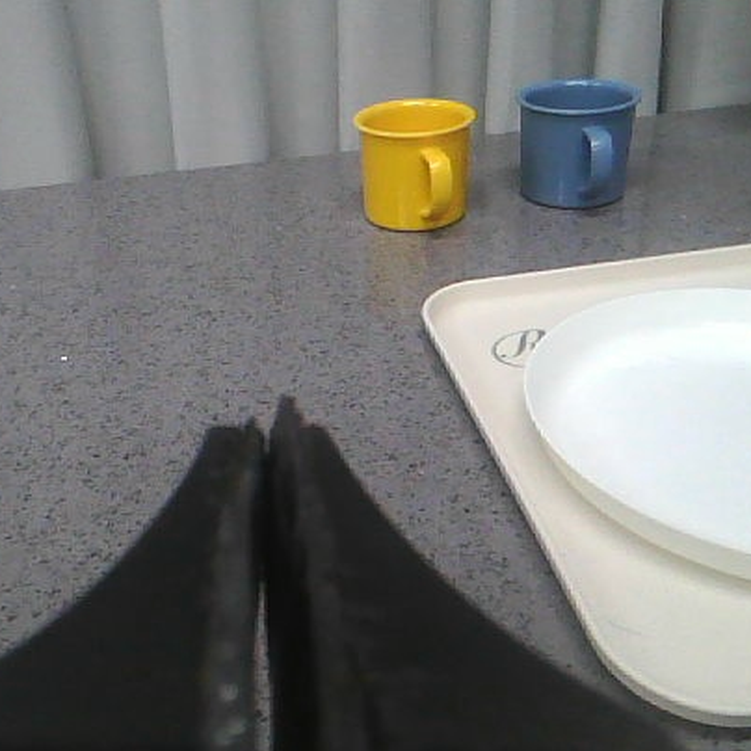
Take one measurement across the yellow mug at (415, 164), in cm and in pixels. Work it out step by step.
Physical size: about 6.6 cm
Edges: (363, 164), (469, 164)
Apparent size = 469 - 363 = 106 px
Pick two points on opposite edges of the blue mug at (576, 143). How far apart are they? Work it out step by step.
Physical size: about 6.6 cm
Edges: (521, 143), (629, 143)
Apparent size = 629 - 521 = 108 px
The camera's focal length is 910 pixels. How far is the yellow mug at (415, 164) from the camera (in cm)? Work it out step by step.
Distance = focal length * physical size / apparent size = 910 * 6.6 / 106 = 56.7 cm
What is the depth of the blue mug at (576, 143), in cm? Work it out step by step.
Distance = focal length * physical size / apparent size = 910 * 6.6 / 108 = 55.6 cm
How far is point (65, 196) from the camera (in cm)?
70.2
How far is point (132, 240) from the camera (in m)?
0.61
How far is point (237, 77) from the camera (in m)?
0.71
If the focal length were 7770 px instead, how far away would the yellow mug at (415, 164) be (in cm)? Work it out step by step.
Distance = focal length * physical size / apparent size = 7770 * 6.6 / 106 = 483.8 cm
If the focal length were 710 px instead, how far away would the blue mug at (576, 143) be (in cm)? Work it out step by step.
Distance = focal length * physical size / apparent size = 710 * 6.6 / 108 = 43.4 cm
